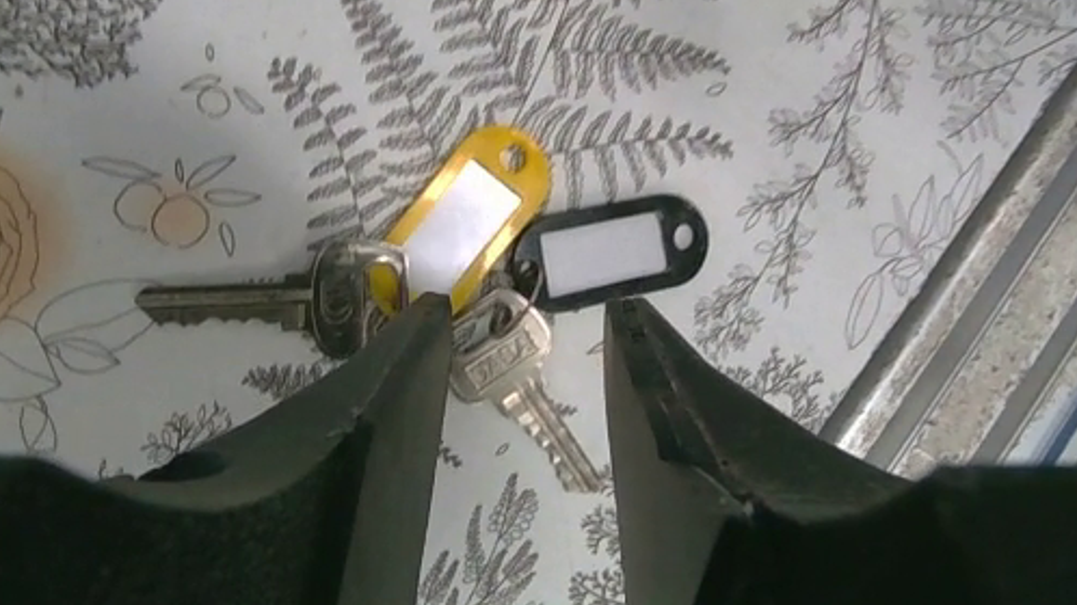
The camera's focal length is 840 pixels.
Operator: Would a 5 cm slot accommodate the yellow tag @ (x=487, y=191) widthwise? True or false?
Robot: true
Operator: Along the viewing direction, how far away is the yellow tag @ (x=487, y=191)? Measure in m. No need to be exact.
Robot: 0.18 m
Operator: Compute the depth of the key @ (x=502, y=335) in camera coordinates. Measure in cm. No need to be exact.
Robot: 19 cm
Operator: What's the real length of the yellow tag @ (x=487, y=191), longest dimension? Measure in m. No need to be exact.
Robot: 0.04 m
